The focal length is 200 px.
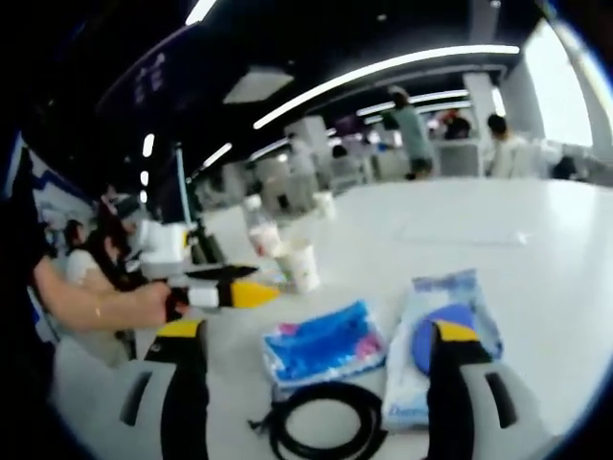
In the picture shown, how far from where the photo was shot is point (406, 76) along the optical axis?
11.390 ft

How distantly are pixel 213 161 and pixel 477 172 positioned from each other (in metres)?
5.58

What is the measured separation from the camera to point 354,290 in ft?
1.03

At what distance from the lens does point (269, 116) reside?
4.24 metres

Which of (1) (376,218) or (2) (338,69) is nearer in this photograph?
(1) (376,218)

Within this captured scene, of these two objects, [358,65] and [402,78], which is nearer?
[358,65]

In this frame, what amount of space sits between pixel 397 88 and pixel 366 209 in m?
2.17

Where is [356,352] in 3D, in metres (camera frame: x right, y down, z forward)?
(0.048, 0.134, 0.199)

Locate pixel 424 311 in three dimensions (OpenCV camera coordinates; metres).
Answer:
(0.137, 0.097, 0.214)

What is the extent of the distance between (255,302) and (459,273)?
266mm

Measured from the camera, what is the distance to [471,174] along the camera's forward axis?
4.004 ft

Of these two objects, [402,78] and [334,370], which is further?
[402,78]

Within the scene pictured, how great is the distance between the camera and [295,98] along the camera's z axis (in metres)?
3.69

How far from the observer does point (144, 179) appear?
9.021 ft

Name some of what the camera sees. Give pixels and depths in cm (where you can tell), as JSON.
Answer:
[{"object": "black cable coil", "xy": [321, 422]}, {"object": "blue packet", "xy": [321, 347], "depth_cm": 20.5}]

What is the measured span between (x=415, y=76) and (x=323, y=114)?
2850 mm

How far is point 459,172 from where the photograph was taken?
1.29 meters

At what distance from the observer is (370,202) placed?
2.490 feet
